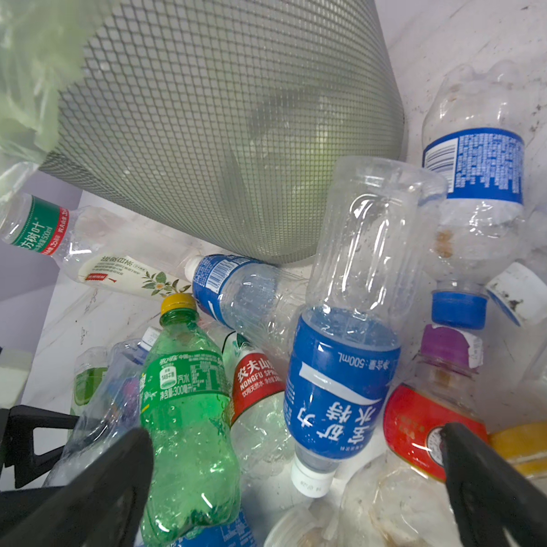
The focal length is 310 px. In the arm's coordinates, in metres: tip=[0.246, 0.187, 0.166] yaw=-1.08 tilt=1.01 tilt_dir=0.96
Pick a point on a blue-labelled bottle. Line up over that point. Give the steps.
Blue-labelled bottle: pixel (338, 393)
Where the gripper would land: (395, 421)
Error right in the image: about -0.026 m
Error up in the image: about 0.014 m
Image right, in the arm's axes = (cos(yaw), sin(yaw)) = (cos(-1.08), sin(-1.08)) = (0.471, -0.882)
Image up, in the arm's axes = (-sin(yaw), cos(yaw)) = (0.882, 0.471)
Move = error right * image right + error up * image up = -0.026 * (0.471, -0.882) + 0.014 * (0.882, 0.471) = (0.000, 0.030) m
New position = tip + move = (0.246, 0.187) + (0.000, 0.030) = (0.246, 0.217) m
Length of the move = sqrt(0.000^2 + 0.030^2) = 0.030 m
Lined up before the move (within 0.02 m)? 0.030 >= 0.02, so no
